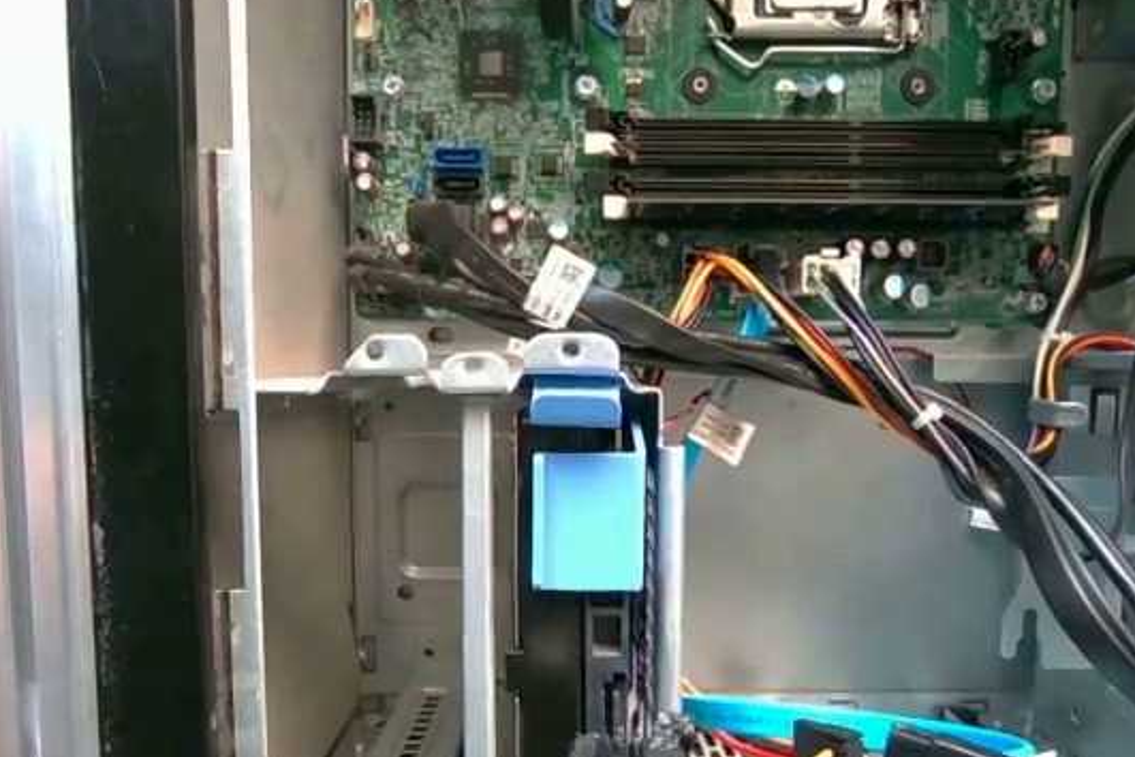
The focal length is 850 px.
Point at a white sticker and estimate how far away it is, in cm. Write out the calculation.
Position in the image: (563, 279)
Edges: (541, 323), (575, 254)
Size in the image = √((575 - 541)² + (323 - 254)²) = 77 px
Real size ≈ 2.2 cm
Distance = focal length × real size / size in the image = 850 × 2.2 / 77 = 24.3 cm
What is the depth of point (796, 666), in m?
0.33
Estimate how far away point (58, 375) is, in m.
0.31
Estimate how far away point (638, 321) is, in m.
0.23
